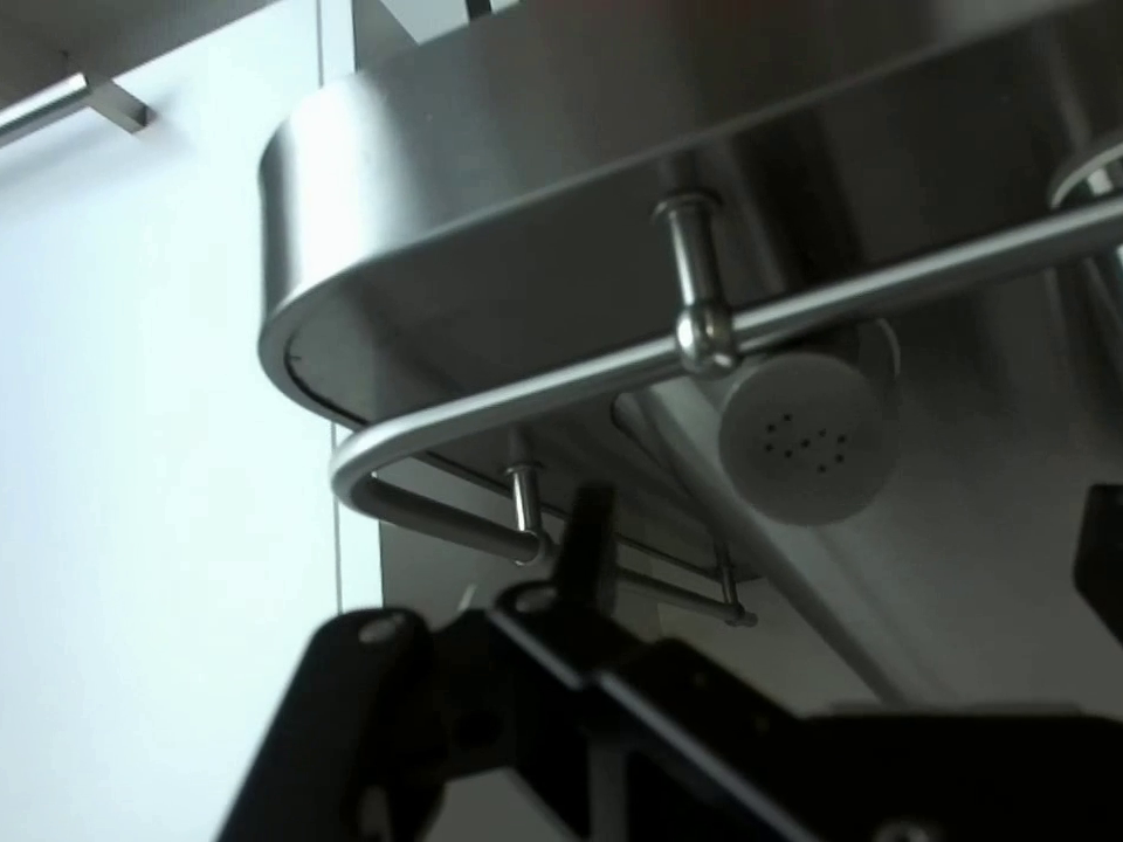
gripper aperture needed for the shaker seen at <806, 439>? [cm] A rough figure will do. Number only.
4
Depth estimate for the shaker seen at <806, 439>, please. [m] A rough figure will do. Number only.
0.17
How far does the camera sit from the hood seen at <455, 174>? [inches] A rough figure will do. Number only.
7
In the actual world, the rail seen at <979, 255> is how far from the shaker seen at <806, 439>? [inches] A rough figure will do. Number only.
2
